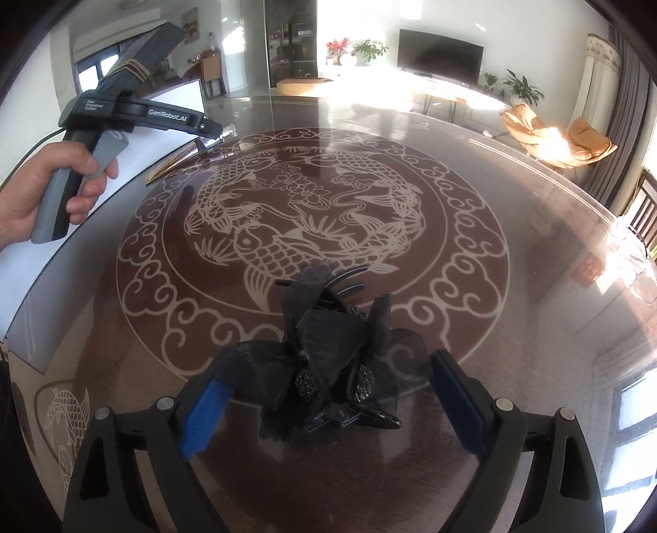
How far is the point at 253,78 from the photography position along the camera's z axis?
10.122 feet

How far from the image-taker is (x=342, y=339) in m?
0.09

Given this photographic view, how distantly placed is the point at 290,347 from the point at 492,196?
9.72 inches

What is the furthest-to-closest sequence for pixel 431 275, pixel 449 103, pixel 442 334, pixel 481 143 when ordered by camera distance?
1. pixel 449 103
2. pixel 481 143
3. pixel 431 275
4. pixel 442 334

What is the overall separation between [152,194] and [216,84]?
15.196ft

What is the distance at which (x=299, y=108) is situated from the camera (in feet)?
1.31

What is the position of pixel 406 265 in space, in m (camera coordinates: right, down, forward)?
(0.047, -0.010, 0.158)

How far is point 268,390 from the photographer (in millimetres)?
84

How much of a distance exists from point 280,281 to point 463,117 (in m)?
2.71

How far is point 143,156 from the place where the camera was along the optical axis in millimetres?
251

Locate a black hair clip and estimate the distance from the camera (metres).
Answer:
(329,369), 0.087 metres

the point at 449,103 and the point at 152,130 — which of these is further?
the point at 449,103

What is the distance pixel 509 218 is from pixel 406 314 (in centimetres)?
16.1

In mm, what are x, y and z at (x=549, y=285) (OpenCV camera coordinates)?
(173, 3, 147)

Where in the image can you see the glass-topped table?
[513, 336]

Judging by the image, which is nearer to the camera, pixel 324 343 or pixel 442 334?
pixel 324 343

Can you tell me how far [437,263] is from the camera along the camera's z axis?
158 mm

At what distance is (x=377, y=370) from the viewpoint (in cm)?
9.3

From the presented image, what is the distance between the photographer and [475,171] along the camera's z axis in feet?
0.82
